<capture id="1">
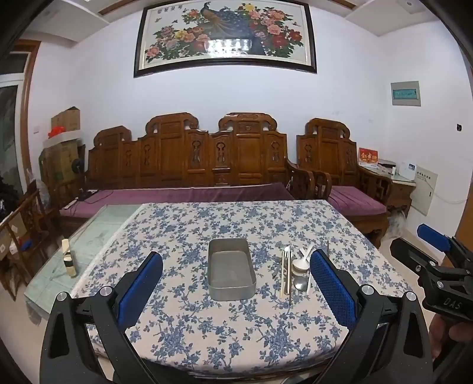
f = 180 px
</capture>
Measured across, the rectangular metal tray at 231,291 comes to 13.6 cm.
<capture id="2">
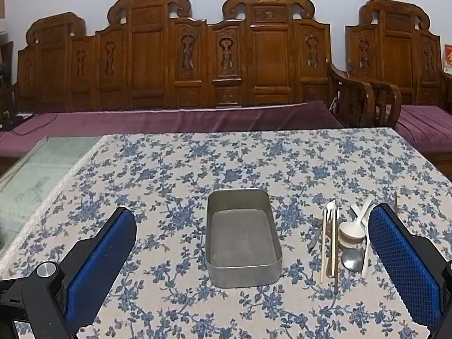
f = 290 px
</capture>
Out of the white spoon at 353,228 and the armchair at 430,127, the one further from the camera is the armchair.
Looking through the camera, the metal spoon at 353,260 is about 44.8 cm away.
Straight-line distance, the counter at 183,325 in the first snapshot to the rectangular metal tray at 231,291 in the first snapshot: 14.4 cm.
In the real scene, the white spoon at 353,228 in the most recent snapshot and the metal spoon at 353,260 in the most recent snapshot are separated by 7.7 cm, point to point.
